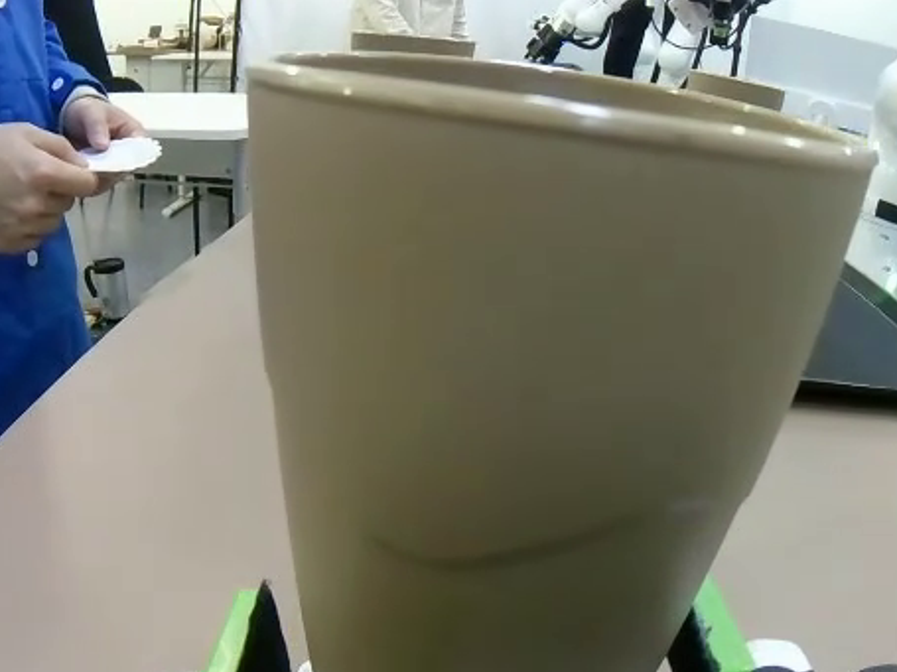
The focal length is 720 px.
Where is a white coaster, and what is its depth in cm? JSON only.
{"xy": [137, 152], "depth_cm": 49.3}
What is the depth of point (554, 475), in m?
0.075
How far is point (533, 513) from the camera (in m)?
0.077
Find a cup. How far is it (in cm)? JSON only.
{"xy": [545, 284], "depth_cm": 6.4}
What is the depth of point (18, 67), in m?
0.440
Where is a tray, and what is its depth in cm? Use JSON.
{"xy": [876, 353], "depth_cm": 44.5}
